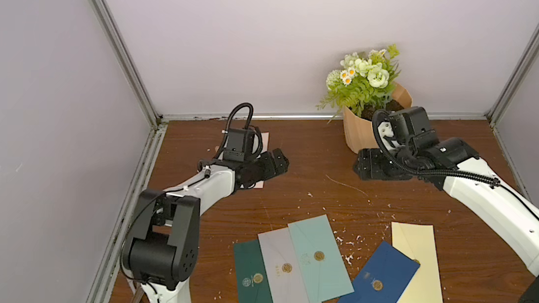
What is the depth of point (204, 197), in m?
0.61
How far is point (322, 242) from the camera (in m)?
0.94
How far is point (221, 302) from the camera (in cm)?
85.4
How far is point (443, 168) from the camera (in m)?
0.56
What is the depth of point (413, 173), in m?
0.61
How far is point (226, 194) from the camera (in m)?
0.71
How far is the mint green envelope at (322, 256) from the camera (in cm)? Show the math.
Physical size: about 21.4 cm
Opposite edges: (306, 218), (339, 295)
Apparent size = sqrt((339 - 306)^2 + (295 - 218)^2) = 84 px
Focal length: about 360 px
Distance from the camera = focal length * physical size / apparent size = 360 * 21.4 / 84 = 91.7 cm
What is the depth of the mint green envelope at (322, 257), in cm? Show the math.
Physical size: about 10.4 cm
Opposite edges: (304, 265), (341, 249)
Apparent size = sqrt((341 - 304)^2 + (265 - 249)^2) = 40 px
Distance from the camera = focal length * physical size / apparent size = 360 * 10.4 / 40 = 93.6 cm
